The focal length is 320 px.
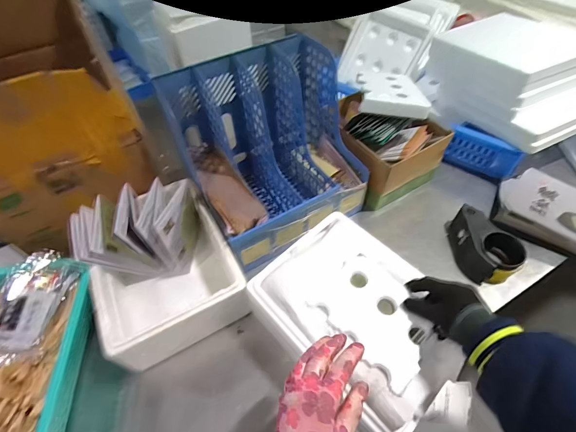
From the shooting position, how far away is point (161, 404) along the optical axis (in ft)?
1.680

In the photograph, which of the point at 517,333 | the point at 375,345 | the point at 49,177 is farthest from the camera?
the point at 49,177

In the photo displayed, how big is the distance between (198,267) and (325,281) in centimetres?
29.4

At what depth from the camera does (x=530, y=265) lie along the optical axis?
25.45 inches

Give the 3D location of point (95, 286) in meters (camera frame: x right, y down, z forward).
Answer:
(-0.323, 0.118, 0.528)

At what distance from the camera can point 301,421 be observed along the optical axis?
0.960ft

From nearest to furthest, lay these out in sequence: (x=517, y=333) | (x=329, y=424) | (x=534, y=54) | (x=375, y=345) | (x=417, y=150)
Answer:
(x=329, y=424), (x=517, y=333), (x=375, y=345), (x=417, y=150), (x=534, y=54)

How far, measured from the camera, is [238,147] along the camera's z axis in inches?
30.19

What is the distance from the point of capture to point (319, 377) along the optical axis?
0.322 meters

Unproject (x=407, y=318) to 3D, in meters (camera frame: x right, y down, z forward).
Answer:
(0.169, 0.144, 0.445)

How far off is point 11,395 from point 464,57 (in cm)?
110.4

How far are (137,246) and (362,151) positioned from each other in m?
0.482

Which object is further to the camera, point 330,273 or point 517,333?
point 330,273

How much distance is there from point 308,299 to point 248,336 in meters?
0.176

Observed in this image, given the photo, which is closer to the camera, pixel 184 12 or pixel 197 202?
pixel 197 202

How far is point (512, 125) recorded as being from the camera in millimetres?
690

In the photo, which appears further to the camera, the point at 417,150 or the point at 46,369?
the point at 417,150

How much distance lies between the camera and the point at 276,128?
75.9cm

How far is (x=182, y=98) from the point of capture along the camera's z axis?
0.590m

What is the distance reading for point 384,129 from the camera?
66.3 cm

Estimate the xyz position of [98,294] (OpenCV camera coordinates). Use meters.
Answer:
(-0.311, 0.129, 0.516)

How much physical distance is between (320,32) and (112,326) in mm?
1296

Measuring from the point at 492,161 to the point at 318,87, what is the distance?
1.515ft
